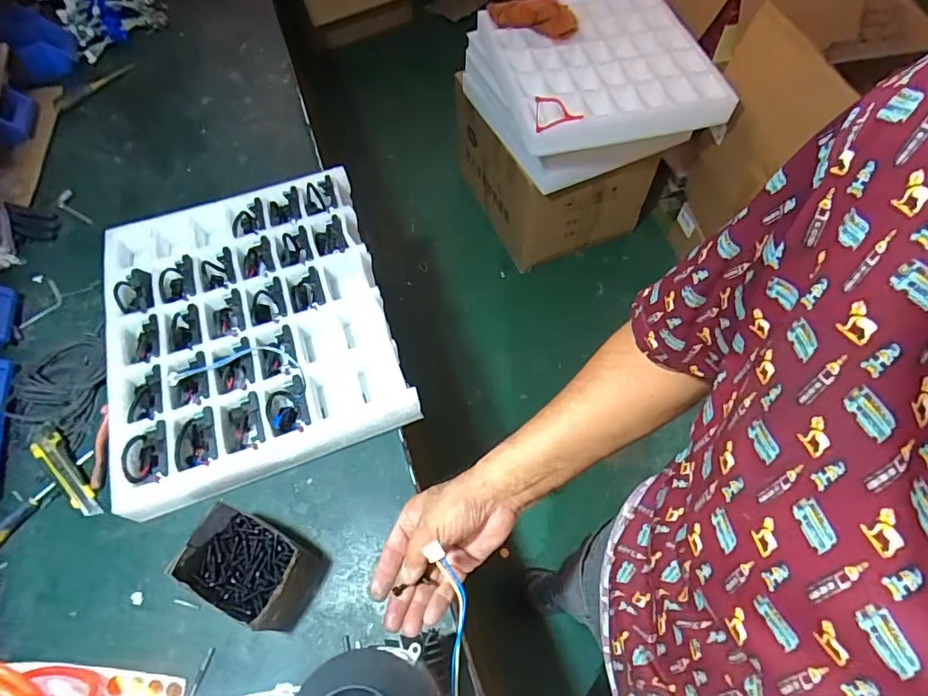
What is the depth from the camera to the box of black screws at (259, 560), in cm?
64.4
